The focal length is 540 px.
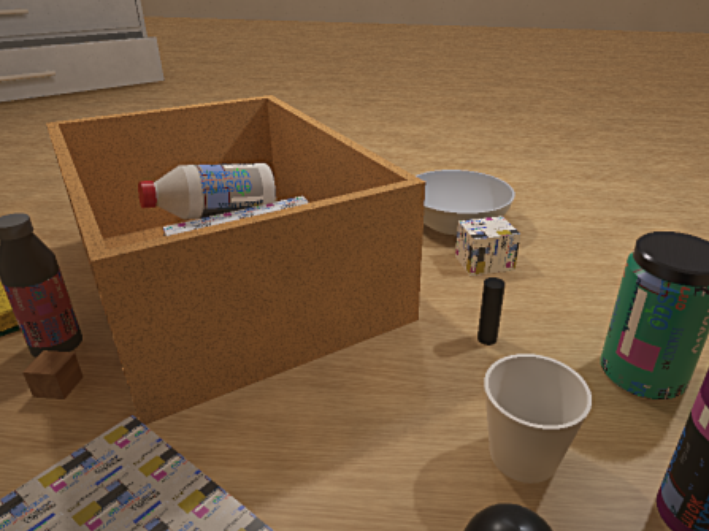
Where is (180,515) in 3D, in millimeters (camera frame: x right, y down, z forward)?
(-123, 179, 400)

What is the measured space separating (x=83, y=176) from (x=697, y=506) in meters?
0.77

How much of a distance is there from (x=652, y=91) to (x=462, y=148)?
0.85 metres

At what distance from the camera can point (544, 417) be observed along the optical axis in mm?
461

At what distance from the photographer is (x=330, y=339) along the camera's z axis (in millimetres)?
565

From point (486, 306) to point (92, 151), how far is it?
549 mm

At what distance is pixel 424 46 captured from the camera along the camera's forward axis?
223.9cm

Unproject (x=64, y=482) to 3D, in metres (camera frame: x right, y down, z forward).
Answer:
(-0.217, 0.163, 0.429)

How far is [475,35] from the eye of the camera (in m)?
2.52

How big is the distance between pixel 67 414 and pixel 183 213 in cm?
23.3

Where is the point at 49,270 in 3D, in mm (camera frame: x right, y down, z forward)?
(-291, 4, 547)

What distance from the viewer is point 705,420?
34.4 centimetres

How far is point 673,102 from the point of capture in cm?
146.1

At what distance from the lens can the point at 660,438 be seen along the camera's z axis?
46.3 cm

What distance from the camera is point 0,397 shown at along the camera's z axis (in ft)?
1.76

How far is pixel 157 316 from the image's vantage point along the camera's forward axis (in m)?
0.46
